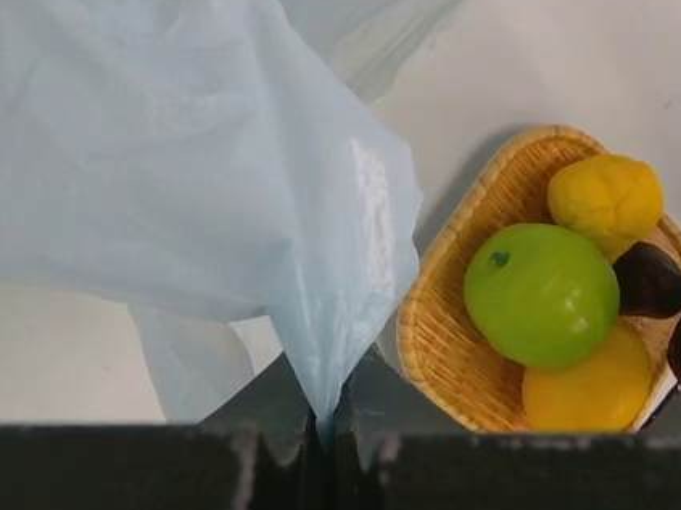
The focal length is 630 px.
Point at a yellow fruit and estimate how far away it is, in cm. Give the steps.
Location: (599, 394)
Edge pixels: (530, 422), (650, 360)
Size in the image = √((650 - 530)² + (422 - 360)²) = 135 px
Real size ≈ 7.9 cm
Depth = focal length × real size / size in the image = 630 × 7.9 / 135 = 36.9 cm
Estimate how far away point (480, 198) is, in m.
0.372
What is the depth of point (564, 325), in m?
0.326
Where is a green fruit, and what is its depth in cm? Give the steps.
Location: (543, 290)
Edge pixels: (488, 240), (595, 347)
Size in the image = √((595 - 488)² + (347 - 240)²) = 151 px
Real size ≈ 8.0 cm
Depth = focal length × real size / size in the image = 630 × 8.0 / 151 = 33.4 cm
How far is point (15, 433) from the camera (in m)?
0.035
